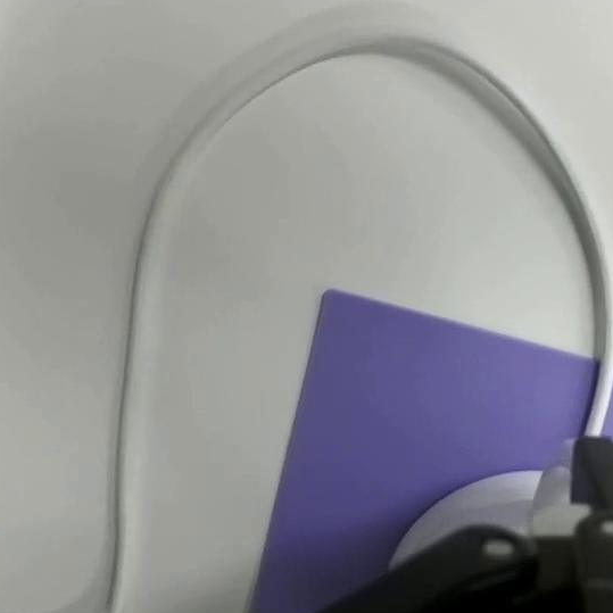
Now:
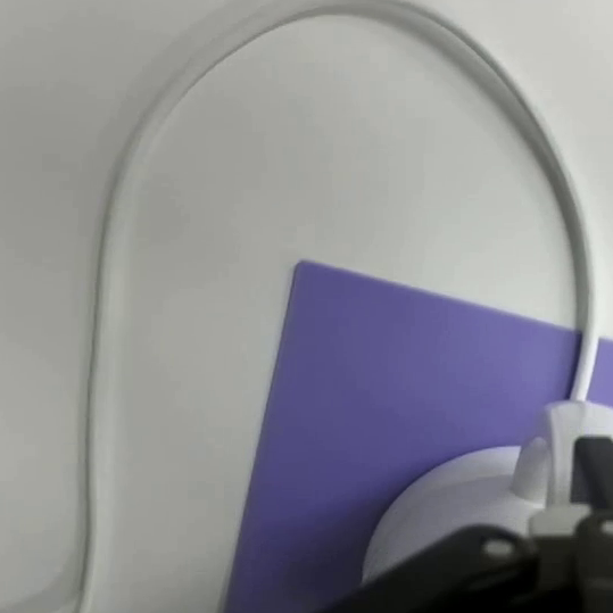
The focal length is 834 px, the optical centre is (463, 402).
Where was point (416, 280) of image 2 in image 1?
[439, 309]
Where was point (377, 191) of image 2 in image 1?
[402, 224]
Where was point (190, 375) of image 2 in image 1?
[219, 399]
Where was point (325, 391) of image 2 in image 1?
[349, 415]
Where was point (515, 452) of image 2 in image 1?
[535, 478]
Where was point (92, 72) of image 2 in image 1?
[130, 108]
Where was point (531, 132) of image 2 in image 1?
[553, 168]
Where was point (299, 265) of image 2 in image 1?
[326, 294]
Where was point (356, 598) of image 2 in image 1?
on the gripper
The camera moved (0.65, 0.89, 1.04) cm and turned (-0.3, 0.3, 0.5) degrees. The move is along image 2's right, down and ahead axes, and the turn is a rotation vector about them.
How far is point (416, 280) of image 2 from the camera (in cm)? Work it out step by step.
In image 1: (439, 309)
Lens distortion: small
With the camera's turn undone = (439, 309) rotated by (0.3, -0.3, -0.5) degrees = (434, 305)
Parallax in y = 305 - 280 = 25 px
Pixels from centre = 305 - 402 = -97 px
Depth = (focal length · move down - pixels from centre · move ahead) / parallax = (834 · 0.89 - (-97) · 1.04) / 25 = (742.26 - (-100.88)) / 25 = 843.14 / 25 = 33.7 cm
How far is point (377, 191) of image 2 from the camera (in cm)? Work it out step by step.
In image 1: (402, 224)
Lens distortion: small
With the camera's turn undone = (402, 224) rotated by (0.3, -0.3, -0.5) degrees = (396, 220)
Parallax in y = 220 - 191 = 29 px
Pixels from centre = 220 - 402 = -182 px
Depth = (focal length · move down - pixels from centre · move ahead) / parallax = (834 · 0.89 - (-182) · 1.04) / 29 = (742.26 - (-189.28)) / 29 = 931.54 / 29 = 32.1 cm
